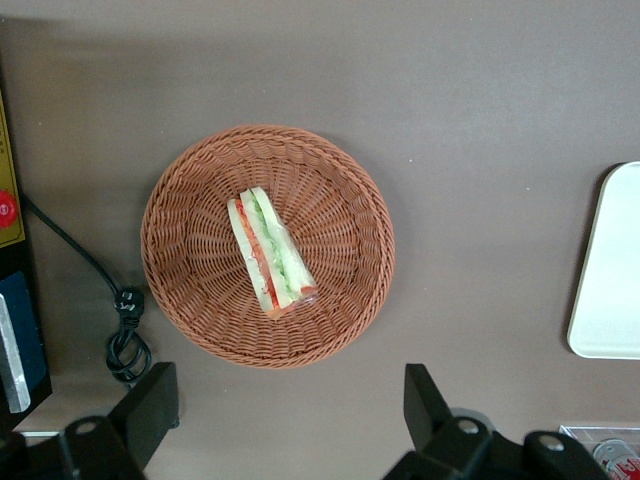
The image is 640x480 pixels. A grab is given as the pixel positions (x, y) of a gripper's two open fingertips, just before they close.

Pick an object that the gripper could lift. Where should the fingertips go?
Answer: [[108, 326], [148, 329]]

